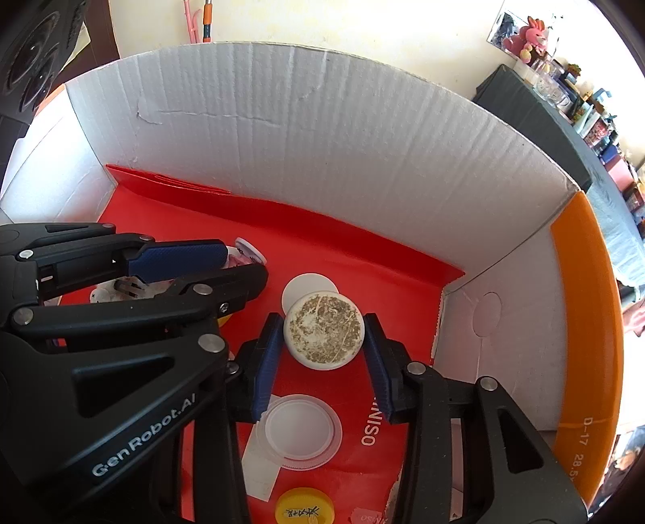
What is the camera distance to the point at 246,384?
2.66 inches

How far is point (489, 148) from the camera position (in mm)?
65

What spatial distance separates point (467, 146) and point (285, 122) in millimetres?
68

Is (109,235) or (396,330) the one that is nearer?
(109,235)

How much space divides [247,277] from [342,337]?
0.047m

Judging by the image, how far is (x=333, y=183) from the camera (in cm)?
10.6

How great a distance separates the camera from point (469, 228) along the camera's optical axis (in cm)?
9.9

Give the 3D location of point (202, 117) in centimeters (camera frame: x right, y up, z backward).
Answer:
(-5.2, 6.2, -8.8)

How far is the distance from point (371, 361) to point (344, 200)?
0.071 metres

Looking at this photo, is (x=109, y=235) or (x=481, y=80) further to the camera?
(x=481, y=80)

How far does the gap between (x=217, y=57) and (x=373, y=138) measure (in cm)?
6.7

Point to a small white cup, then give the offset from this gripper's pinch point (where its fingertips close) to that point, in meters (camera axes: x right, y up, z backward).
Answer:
[323,331], offset (0.000, 0.006, 0.032)

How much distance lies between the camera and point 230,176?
0.118 metres

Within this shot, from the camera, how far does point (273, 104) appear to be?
3.13 inches

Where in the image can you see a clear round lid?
[298, 431]

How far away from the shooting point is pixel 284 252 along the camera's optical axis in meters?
0.141

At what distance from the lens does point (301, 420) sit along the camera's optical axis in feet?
0.347

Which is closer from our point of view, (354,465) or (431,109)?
(431,109)

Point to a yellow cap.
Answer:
(304,510)

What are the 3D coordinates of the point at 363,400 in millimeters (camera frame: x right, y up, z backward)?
(22, -74, -113)
